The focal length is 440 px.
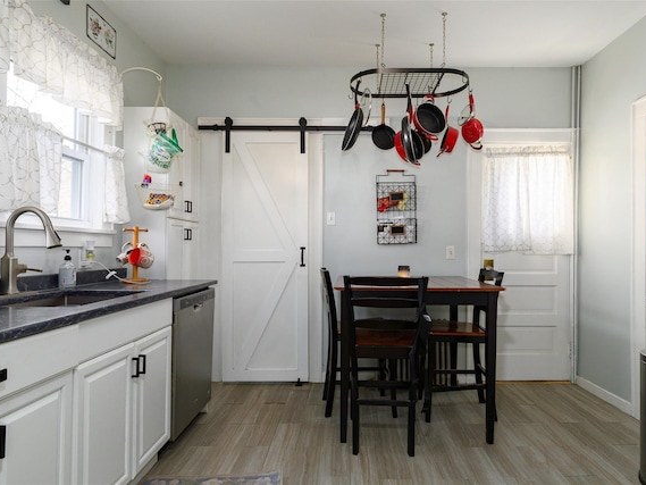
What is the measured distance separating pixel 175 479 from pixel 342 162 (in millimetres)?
2598

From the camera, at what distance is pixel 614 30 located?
304 centimetres

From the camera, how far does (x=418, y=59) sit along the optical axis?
11.8ft

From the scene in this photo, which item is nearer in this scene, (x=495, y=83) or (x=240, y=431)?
(x=240, y=431)

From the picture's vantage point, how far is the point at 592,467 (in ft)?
7.35

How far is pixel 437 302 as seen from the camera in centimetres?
260

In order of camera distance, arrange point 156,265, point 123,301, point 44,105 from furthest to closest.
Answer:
point 156,265, point 44,105, point 123,301

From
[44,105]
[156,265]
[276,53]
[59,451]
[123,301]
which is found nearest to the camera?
[59,451]

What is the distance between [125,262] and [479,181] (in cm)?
282

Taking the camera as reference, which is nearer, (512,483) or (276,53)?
(512,483)

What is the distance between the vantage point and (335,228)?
12.3 ft

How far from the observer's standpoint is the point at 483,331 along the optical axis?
290 centimetres

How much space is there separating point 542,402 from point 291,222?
2.39m

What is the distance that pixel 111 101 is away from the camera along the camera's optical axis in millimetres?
2715

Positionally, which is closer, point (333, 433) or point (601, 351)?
point (333, 433)

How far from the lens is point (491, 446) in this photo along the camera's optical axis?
248cm

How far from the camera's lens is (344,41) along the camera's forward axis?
10.8 feet

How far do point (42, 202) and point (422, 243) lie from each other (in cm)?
272

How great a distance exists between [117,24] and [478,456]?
3.54 m

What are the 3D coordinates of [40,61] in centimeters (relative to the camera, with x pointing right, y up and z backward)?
(-134, 86, -211)

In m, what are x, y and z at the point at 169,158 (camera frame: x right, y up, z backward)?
(-0.91, 0.50, -2.63)

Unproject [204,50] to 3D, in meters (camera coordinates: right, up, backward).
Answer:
(-0.94, 1.53, -3.52)

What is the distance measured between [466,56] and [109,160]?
2.78 m
